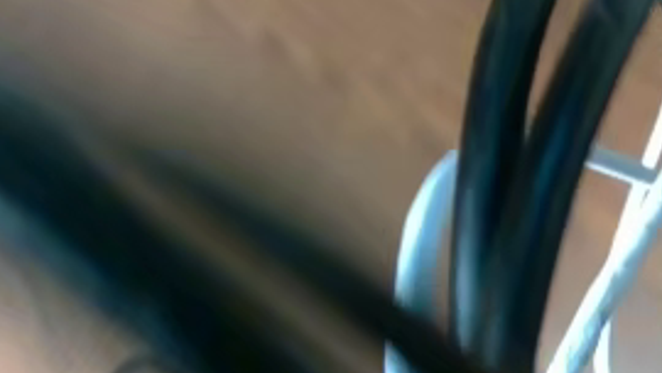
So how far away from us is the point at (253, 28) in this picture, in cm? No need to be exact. It's 49 cm away.
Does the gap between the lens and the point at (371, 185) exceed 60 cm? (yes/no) No
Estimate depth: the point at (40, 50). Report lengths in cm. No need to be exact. Approximately 65 cm.
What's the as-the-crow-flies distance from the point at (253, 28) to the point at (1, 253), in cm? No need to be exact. About 28 cm, straight-line.
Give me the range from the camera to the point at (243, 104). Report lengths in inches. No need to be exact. It's about 19 in away.
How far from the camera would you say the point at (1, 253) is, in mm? Its depth is about 627 mm.
